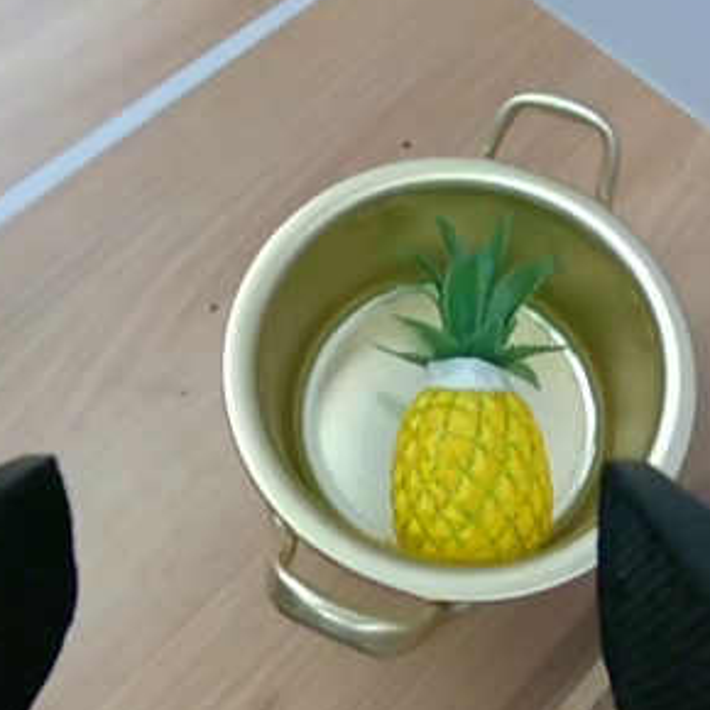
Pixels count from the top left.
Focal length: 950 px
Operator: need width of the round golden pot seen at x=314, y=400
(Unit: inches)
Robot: Roughly 6.4 in.
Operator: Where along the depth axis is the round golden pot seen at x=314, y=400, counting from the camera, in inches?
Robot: It's 15.2 in away.
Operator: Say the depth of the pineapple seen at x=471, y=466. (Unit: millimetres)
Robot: Around 326 mm.
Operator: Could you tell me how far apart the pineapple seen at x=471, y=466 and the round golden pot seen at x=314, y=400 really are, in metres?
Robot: Around 0.088 m.
